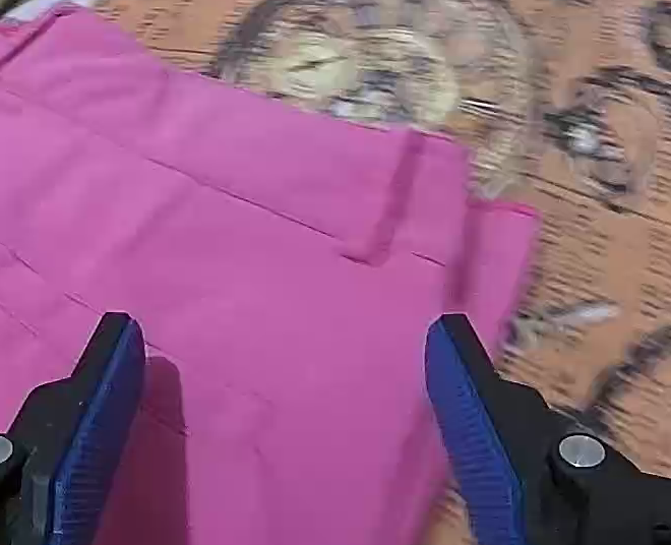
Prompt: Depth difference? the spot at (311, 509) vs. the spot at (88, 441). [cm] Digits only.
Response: 4.3

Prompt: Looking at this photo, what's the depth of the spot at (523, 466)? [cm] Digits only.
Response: 8.0

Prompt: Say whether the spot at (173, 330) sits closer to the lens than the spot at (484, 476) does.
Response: no

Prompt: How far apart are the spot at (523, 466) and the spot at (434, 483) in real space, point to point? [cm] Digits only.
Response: 5.8

